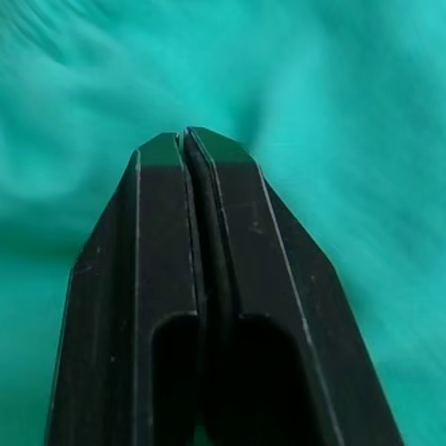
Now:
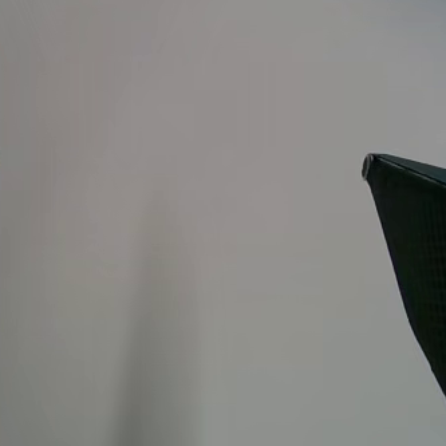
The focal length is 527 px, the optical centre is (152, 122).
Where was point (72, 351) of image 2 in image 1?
out of view
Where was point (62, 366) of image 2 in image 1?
out of view
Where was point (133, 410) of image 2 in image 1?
out of view
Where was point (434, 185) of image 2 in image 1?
on the gripper
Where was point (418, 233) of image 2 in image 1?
on the gripper
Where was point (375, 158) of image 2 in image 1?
on the gripper
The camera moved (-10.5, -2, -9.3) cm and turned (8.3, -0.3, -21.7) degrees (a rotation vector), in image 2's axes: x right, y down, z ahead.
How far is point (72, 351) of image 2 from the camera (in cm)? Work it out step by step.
Same point in image 1: out of view, so can't triangulate
Depth ≈ 16.2 cm
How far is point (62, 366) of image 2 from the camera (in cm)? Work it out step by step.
Same point in image 1: out of view, so can't triangulate
Depth ≈ 15.8 cm
